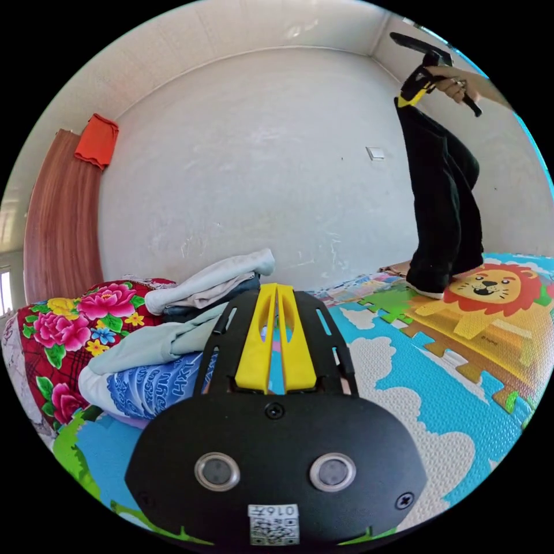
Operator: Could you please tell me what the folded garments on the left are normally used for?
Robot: They are normally worn as clothing.
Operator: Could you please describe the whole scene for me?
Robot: A black gripper with yellow jaws is held over a colourful mat with cartoon pictures, next to folded clothes and a red floral fabric. A person in black trousers stands on the right holding a similar black and yellow device. Behind them is a plain, pale wall, with a wooden piece of furniture on the left that has an orange-red item on top.
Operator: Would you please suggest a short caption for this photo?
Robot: Gripper beside folded clothes on a colourful mat
Operator: What's the distance to the play mat located at 404,369 from the camera position in centimeters?
Robot: 17.7
